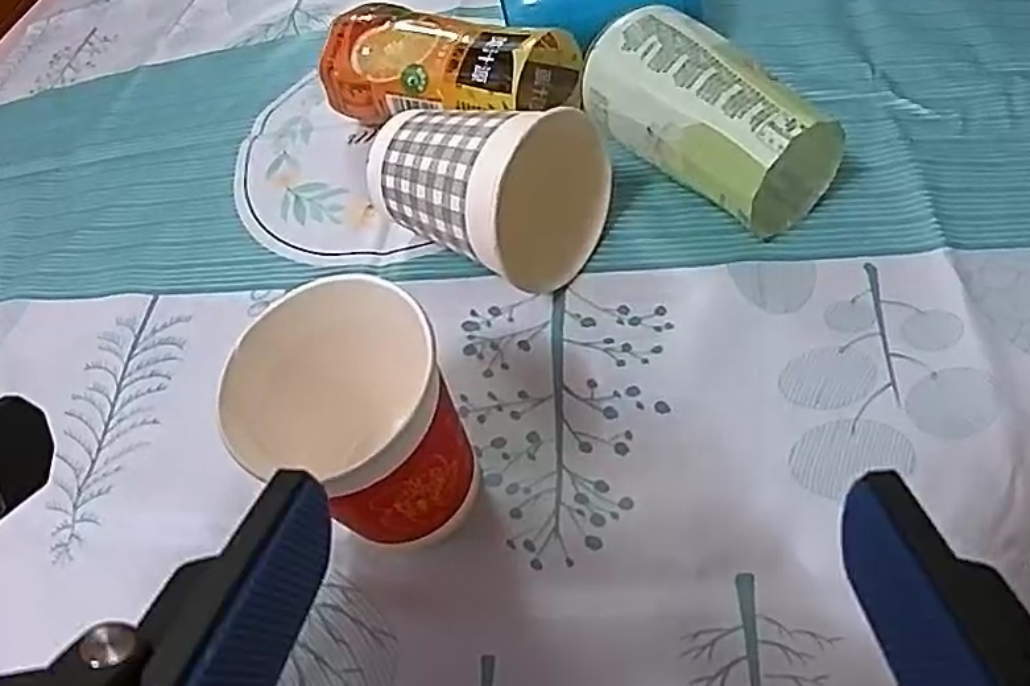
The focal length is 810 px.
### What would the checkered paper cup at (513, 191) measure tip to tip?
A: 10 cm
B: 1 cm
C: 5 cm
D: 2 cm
A: 10 cm

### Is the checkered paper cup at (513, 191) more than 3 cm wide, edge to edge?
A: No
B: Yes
B: Yes

